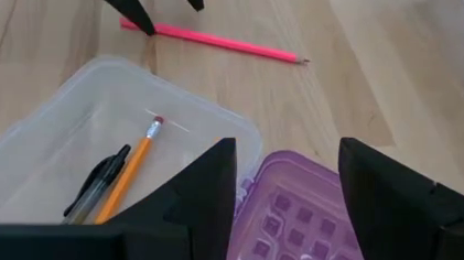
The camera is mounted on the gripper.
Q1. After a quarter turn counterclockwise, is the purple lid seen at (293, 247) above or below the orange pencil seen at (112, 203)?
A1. above

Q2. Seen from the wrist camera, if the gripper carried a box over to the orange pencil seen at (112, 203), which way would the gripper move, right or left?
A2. left

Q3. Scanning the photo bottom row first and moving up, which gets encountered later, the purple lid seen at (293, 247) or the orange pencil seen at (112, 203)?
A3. the orange pencil

